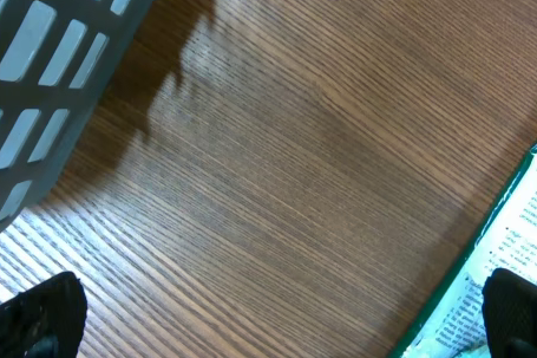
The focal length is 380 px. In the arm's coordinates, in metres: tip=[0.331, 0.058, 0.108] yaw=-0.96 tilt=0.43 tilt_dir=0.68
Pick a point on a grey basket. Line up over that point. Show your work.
Grey basket: pixel (26, 11)
Where the gripper would land: (291, 212)
Error right in the image ≈ -0.086 m
Error up in the image ≈ 0.080 m
Image right, in the arm's axes = (cos(yaw), sin(yaw)) = (cos(-0.96), sin(-0.96)) = (0.574, -0.819)
Image up, in the arm's axes = (-sin(yaw), cos(yaw)) = (0.819, 0.574)
Move = error right × image right + error up × image up = -0.086 × (0.574, -0.819) + 0.080 × (0.819, 0.574) = (0.016, 0.116) m
Goal = tip + move = (0.331, 0.058) + (0.016, 0.116) = (0.347, 0.174) m
Length of the move = √(0.016² + 0.116²) = 0.117 m
Lined up before the move (within 0.02 m)? 0.117 ≥ 0.02, so no
